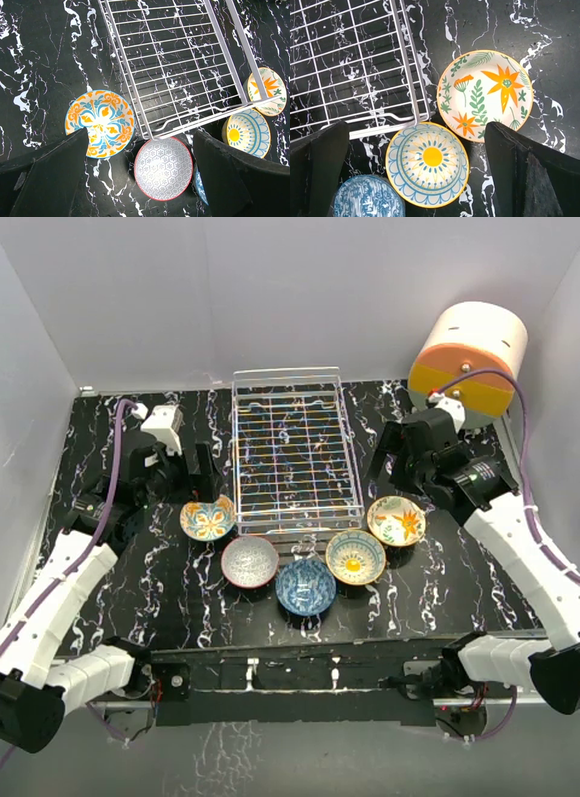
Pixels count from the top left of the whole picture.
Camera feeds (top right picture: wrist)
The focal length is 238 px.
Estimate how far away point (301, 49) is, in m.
0.438
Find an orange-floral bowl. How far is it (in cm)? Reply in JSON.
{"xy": [485, 94], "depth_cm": 35.2}
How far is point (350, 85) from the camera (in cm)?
41.8
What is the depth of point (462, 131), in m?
0.322
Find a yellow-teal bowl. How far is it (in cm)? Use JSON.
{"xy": [427, 163], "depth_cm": 38.0}
